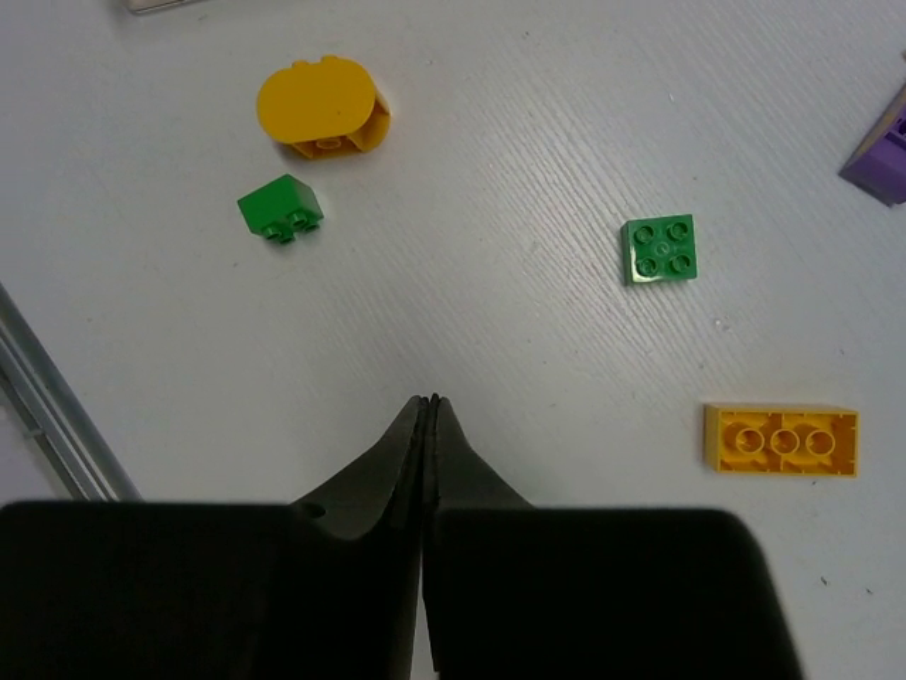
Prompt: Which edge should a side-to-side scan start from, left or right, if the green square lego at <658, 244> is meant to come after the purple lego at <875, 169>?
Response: right

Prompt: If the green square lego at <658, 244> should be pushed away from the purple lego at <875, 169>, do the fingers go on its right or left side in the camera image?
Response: right

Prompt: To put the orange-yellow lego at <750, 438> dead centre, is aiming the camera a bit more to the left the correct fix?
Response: no

